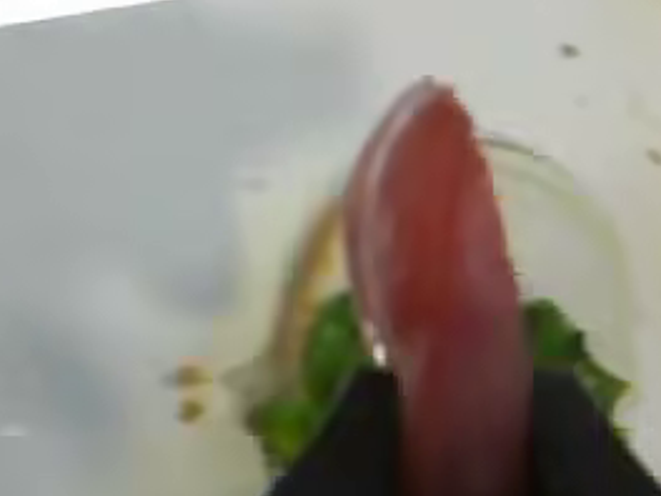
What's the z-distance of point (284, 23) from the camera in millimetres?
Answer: 264
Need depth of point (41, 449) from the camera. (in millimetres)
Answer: 246
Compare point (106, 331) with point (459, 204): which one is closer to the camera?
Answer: point (459, 204)
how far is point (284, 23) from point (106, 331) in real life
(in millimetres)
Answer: 74
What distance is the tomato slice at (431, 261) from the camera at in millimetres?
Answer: 107
